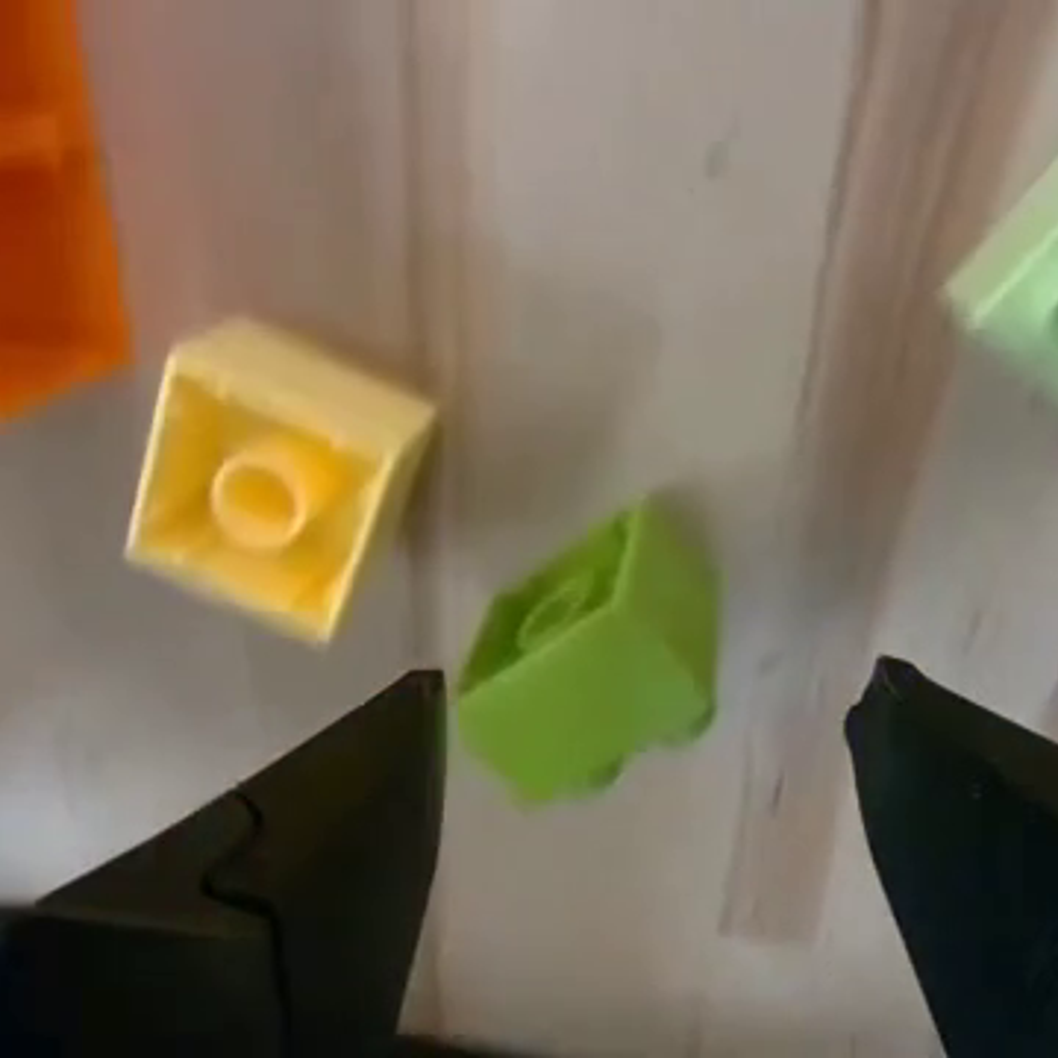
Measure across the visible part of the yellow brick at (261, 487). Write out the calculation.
True span ≈ 3.7 cm
Endpoints: (214, 595), (322, 350)
Span in pixels = √((322 - 214)² + (595 - 350)²) = 268 px
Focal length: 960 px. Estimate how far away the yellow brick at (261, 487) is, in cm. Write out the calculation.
Distance = focal length · true span / span in pixels = 960 · 3.7 / 268 = 13.3 cm
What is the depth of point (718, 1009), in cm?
18.9
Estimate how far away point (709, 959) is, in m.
0.18
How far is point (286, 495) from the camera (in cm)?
13.1
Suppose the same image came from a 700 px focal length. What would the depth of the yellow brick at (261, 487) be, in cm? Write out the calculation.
Distance = focal length · true span / span in pixels = 700 · 3.7 / 268 = 9.7 cm
